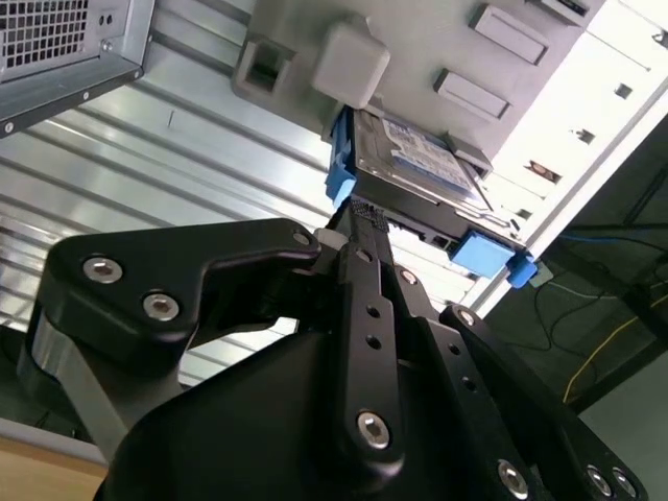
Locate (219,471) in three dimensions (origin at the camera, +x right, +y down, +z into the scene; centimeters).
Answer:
(-1.5, 3.0, 5.5)

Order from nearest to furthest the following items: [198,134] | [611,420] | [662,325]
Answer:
[198,134]
[662,325]
[611,420]

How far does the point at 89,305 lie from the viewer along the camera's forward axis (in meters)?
0.066

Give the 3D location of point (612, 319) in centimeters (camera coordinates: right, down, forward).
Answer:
(99.9, 25.5, 146.2)

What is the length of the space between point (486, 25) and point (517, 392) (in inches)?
10.68

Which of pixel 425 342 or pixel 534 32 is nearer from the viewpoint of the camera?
pixel 425 342

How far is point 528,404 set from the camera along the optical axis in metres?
0.094

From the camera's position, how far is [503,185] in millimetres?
366

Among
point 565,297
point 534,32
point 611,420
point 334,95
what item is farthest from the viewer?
point 611,420

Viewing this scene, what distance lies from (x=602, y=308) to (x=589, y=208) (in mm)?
447

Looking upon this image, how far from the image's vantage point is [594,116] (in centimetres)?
33.0

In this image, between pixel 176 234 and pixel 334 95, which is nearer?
pixel 176 234

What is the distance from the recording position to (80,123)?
0.347 meters

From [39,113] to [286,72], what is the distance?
14.6 cm

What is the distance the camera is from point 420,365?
9.4 centimetres

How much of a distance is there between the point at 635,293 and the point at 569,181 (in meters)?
1.302

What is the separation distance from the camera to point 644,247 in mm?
1264

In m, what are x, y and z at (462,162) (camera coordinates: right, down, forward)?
(0.096, -0.063, 0.304)

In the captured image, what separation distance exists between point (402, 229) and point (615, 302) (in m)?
1.538

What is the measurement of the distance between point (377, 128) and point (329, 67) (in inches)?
3.48

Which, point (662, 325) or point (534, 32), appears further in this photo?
point (662, 325)

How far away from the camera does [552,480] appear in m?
0.082

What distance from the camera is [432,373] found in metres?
0.088
